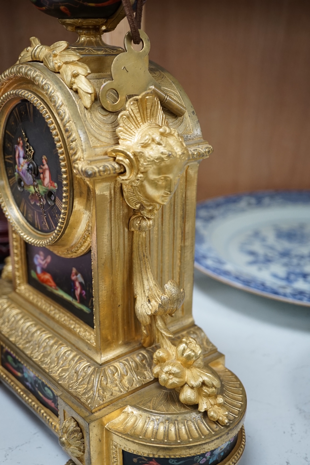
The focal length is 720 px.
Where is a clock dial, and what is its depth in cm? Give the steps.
Pixel: (33, 167)
Endpoints: (20, 101), (46, 232)
Size in pixels = √((46 - 20)² + (232 - 101)²) = 134 px
Actual size ≈ 8.6 cm
Distance = focal length × actual size / size in pixels = 720 × 8.6 / 134 = 46.2 cm
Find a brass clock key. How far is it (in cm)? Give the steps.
Pixel: (135, 78)
Endpoints: (116, 56), (177, 116)
Size in pixels = √((177 - 116)² + (116 - 56)²) = 86 px
Actual size ≈ 5.0 cm
Distance = focal length × actual size / size in pixels = 720 × 5.0 / 86 = 41.9 cm
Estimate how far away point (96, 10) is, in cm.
42.6
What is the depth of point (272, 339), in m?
0.59
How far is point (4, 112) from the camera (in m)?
0.48
